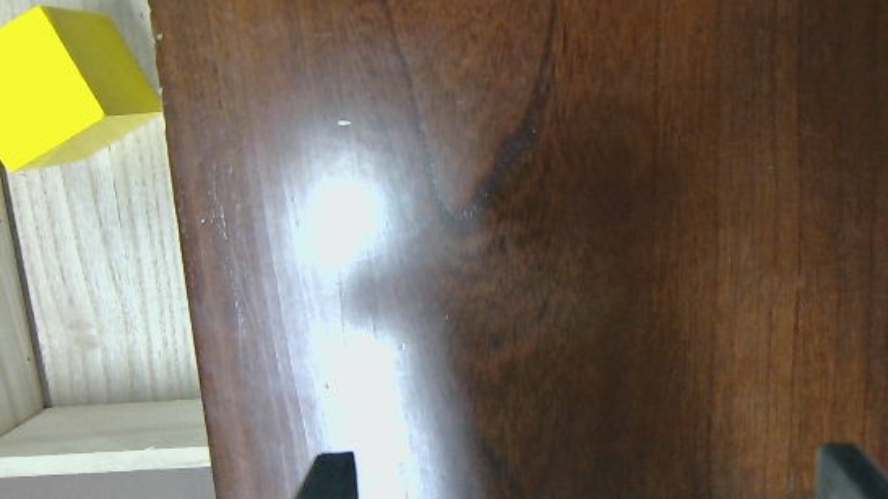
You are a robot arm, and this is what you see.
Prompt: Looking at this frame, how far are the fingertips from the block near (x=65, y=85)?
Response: Approximately 0.260 m.

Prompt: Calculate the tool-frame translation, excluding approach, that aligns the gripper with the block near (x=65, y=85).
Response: Left 0.196 m, up 0.085 m.

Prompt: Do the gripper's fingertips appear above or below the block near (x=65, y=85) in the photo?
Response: Below.

